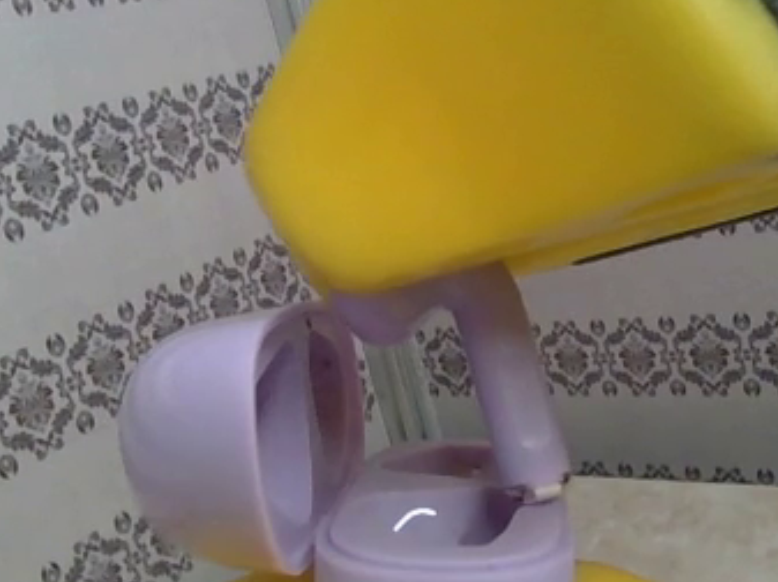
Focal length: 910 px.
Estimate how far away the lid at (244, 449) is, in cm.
6.9
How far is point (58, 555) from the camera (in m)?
0.58
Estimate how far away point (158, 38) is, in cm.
67.4
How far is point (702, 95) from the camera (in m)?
0.05
